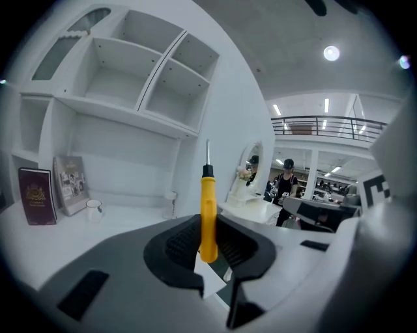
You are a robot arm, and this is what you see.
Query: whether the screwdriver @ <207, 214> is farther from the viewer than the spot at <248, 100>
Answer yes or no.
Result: No
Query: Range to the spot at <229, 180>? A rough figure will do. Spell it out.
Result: One hundred nine centimetres
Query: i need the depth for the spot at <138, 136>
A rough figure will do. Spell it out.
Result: Fifty-two centimetres
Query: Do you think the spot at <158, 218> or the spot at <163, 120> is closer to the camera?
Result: The spot at <163, 120>
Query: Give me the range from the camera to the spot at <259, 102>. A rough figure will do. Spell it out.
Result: One hundred twenty-eight centimetres
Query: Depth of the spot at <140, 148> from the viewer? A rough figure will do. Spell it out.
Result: Fifty-four centimetres
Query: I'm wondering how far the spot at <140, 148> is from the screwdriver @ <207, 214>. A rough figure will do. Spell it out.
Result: Sixty-three centimetres
